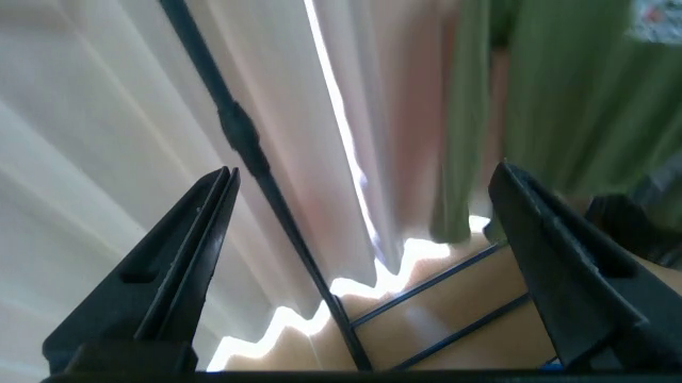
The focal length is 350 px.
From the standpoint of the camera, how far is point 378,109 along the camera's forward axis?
1.999 feet

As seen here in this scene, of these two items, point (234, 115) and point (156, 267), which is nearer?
point (156, 267)

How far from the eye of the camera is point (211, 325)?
912mm

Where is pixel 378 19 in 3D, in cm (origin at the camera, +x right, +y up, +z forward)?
(6.5, 26.6, 53.6)

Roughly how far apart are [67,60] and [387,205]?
606mm

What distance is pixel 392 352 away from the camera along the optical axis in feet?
2.97

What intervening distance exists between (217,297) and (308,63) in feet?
1.89

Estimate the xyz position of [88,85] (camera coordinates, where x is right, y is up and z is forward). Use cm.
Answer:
(-31.2, 13.3, 43.5)

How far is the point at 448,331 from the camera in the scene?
0.91 meters

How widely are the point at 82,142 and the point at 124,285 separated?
462 mm

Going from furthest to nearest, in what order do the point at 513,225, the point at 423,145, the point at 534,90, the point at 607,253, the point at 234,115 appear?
1. the point at 423,145
2. the point at 534,90
3. the point at 234,115
4. the point at 513,225
5. the point at 607,253

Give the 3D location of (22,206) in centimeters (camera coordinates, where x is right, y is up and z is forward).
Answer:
(-45.6, -2.3, 50.2)

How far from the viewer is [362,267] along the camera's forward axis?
969mm

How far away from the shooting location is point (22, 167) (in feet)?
1.51

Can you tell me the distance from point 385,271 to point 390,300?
8.2 cm

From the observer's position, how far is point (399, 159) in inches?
29.93

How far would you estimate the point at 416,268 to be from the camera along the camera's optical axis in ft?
3.38

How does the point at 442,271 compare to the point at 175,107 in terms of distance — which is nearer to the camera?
the point at 175,107

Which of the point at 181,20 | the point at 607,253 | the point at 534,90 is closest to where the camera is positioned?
the point at 607,253

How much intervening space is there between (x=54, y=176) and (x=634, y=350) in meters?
0.60

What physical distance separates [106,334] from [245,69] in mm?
508

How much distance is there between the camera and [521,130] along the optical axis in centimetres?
50.0

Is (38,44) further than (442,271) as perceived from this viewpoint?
No
